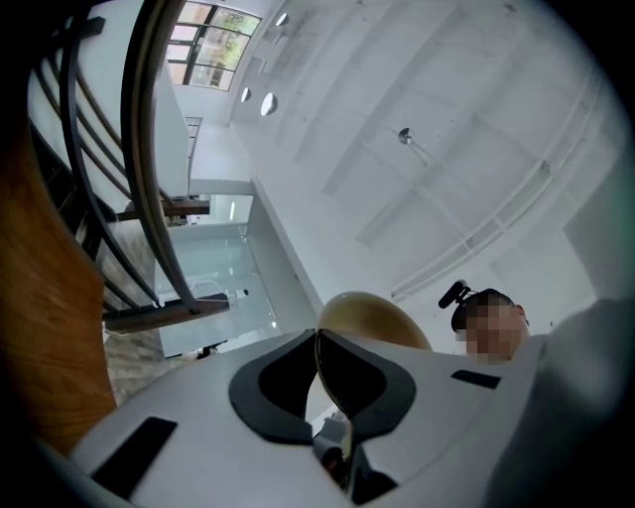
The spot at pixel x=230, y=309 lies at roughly 2.82 m from the camera.
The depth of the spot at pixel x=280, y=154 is 3.79 m.
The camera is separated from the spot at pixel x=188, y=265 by 2.81 m.
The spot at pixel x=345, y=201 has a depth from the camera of 3.05 m.
